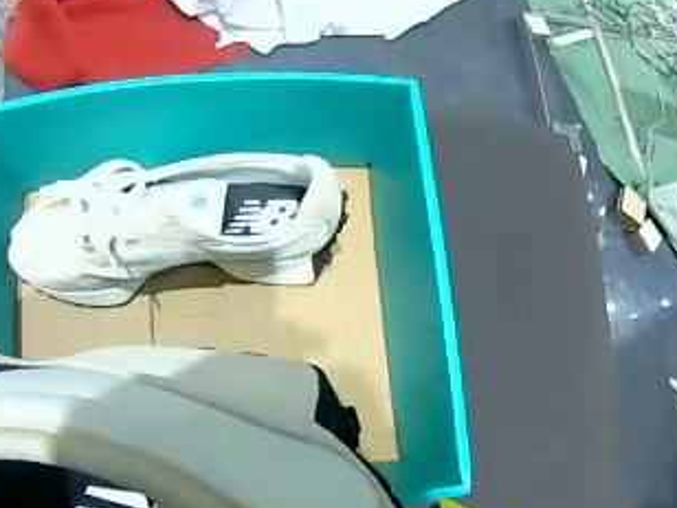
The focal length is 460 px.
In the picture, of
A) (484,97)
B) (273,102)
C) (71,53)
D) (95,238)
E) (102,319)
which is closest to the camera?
(95,238)

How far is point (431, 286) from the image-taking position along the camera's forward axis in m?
0.31

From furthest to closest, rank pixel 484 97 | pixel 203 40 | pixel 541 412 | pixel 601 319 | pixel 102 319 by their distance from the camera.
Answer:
pixel 484 97, pixel 203 40, pixel 601 319, pixel 541 412, pixel 102 319

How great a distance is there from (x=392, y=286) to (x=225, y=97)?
20.7cm

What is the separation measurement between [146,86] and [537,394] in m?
0.46

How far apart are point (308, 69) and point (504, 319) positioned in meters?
1.22

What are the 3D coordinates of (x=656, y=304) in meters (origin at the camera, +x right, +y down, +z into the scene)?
(1.181, 0.148, 1.449)

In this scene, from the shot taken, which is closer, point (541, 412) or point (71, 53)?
point (541, 412)

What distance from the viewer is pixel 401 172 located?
36.8 cm

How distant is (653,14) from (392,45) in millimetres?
1906

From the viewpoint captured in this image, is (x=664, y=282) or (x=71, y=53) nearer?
(x=71, y=53)

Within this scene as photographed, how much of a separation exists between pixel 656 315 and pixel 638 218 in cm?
37.3

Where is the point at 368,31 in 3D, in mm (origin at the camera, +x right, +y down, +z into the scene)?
(80, -786, 1511)

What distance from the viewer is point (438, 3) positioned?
1.63 m

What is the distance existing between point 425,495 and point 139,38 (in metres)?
1.58

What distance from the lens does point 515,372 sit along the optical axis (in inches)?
17.25

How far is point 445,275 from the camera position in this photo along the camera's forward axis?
11.82 inches

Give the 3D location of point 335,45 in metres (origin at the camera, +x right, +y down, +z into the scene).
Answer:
(-0.030, -0.718, 1.488)

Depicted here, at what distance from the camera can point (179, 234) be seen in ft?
1.00

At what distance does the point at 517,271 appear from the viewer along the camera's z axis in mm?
472

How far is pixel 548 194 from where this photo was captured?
1.672ft

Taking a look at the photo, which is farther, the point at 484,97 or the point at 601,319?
the point at 484,97

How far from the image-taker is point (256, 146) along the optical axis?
0.41 metres
